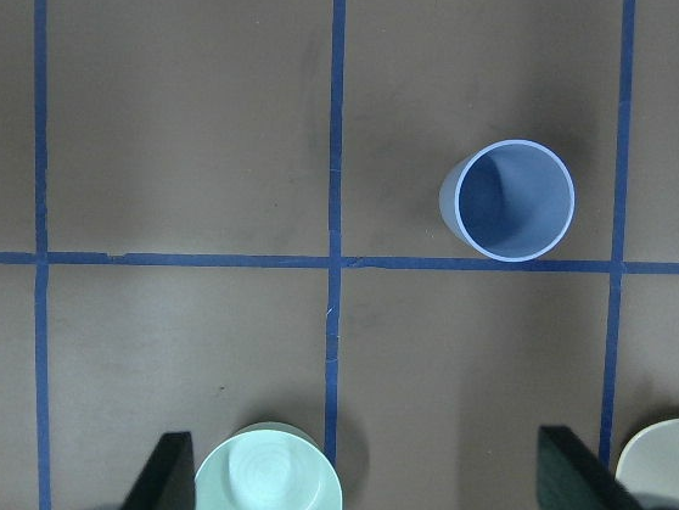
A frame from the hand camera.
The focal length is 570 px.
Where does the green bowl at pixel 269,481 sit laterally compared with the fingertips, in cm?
left: 5.7 cm
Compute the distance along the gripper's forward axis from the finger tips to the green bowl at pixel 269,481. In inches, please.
roughly 12.2 in
